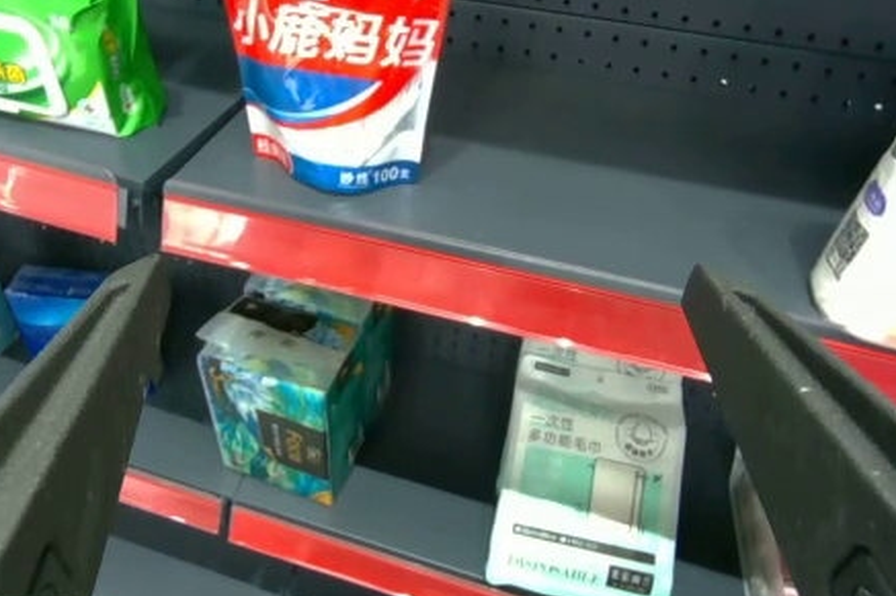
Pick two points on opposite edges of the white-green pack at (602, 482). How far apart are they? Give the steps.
Physical span ≈ 17.0 cm
Opposite edges: (501, 467), (679, 494)
Span in pixels = √((679 − 501)² + (494 − 467)²) = 180 px
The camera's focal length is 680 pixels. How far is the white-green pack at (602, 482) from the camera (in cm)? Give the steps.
Distance from the camera = focal length × physical span ÷ span in pixels = 680 × 17.0 ÷ 180 = 64.2 cm
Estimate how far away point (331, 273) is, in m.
0.419
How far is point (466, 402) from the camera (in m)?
0.793
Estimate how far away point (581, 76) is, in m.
0.584
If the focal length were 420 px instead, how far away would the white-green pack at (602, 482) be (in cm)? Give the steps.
Distance from the camera = focal length × physical span ÷ span in pixels = 420 × 17.0 ÷ 180 = 39.7 cm
